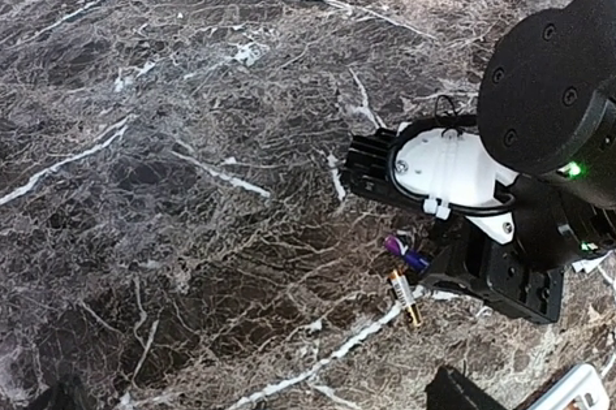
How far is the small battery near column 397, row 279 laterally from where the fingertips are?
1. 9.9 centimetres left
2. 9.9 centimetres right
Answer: 2. 9.9 centimetres right
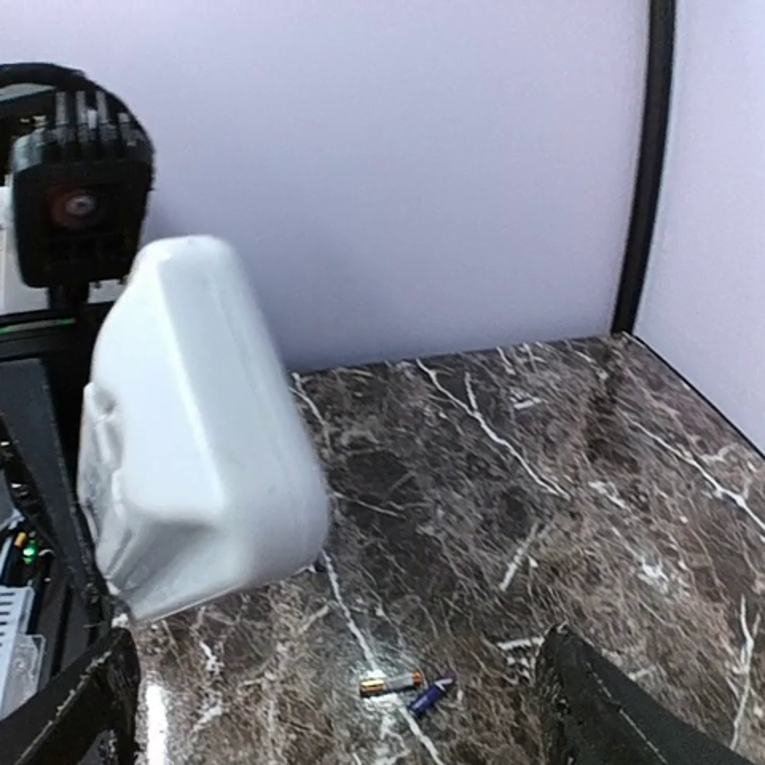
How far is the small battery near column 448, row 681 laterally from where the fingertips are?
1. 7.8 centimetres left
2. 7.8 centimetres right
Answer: 2. 7.8 centimetres right
